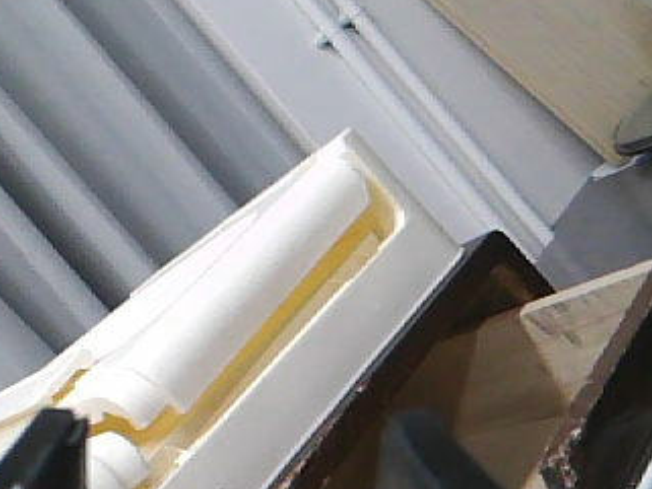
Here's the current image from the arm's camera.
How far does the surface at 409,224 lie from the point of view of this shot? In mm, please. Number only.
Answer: 415
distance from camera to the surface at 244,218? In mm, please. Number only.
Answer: 438
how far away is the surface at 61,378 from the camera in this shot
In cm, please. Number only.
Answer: 38.7
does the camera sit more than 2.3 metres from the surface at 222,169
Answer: No
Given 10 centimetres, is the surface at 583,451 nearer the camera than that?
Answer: No
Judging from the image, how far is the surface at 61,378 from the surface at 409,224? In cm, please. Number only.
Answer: 15.3
